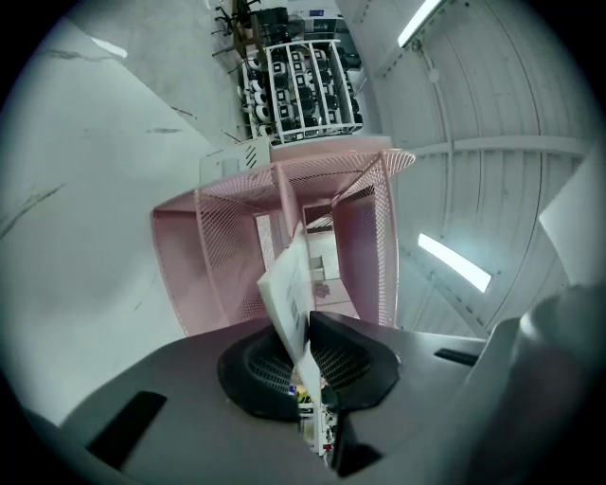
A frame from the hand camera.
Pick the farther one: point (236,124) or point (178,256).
point (236,124)
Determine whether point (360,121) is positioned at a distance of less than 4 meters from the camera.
yes
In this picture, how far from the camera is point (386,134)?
2.34 meters
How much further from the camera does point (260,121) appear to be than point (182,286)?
1.84 meters
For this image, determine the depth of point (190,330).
0.14 meters
